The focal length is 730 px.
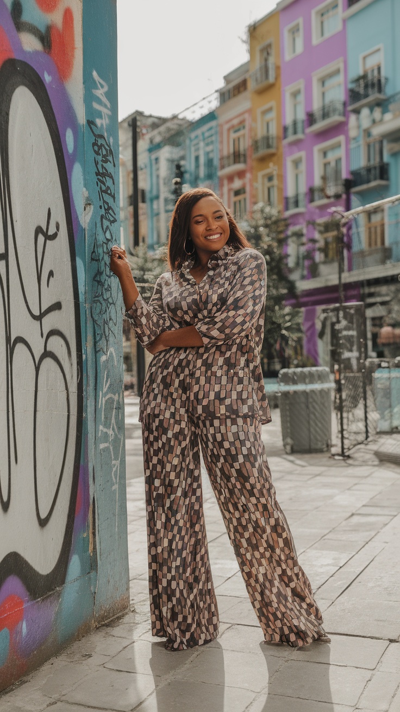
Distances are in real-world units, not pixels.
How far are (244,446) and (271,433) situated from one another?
31.9ft

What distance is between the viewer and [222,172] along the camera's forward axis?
30984 mm

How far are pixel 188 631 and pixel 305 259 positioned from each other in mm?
24546

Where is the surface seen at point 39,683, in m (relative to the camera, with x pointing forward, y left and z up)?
(2.73, 0.60, -1.23)

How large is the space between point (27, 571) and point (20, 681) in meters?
0.41

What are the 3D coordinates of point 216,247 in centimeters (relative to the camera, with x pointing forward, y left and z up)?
(315, -7, 47)

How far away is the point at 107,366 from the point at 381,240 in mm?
21620

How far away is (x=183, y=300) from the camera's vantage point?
122 inches

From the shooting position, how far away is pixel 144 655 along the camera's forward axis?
3.01m

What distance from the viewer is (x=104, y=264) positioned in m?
3.45

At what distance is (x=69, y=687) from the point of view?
2697mm

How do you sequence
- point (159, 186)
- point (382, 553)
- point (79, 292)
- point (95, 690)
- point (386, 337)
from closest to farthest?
point (95, 690) < point (79, 292) < point (382, 553) < point (386, 337) < point (159, 186)

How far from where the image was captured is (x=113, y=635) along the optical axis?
3.26m

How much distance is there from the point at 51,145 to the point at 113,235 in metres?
0.62

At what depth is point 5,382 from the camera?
2.66 metres

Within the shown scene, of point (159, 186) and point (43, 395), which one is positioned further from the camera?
point (159, 186)

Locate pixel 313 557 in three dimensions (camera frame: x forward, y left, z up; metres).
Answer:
(4.55, -0.71, -1.25)

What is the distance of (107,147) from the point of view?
347 cm

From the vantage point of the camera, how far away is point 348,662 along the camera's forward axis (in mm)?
2875

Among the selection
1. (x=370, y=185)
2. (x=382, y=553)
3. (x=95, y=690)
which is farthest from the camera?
(x=370, y=185)

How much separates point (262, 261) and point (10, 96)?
116cm

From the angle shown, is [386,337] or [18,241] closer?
[18,241]
